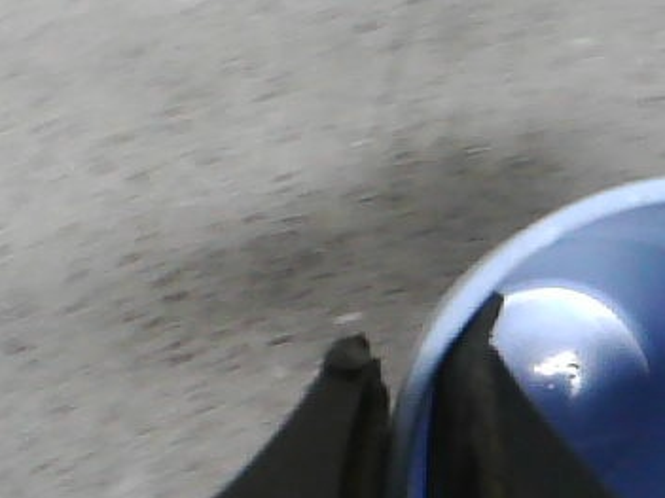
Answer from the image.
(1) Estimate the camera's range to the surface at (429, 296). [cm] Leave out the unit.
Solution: 24.9
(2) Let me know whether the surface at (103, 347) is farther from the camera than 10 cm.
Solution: yep
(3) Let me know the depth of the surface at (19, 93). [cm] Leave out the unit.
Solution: 26.0
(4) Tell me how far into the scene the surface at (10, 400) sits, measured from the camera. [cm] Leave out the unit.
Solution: 25.1
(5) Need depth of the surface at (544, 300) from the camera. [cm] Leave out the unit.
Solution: 19.7
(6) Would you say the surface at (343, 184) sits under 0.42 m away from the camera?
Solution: yep
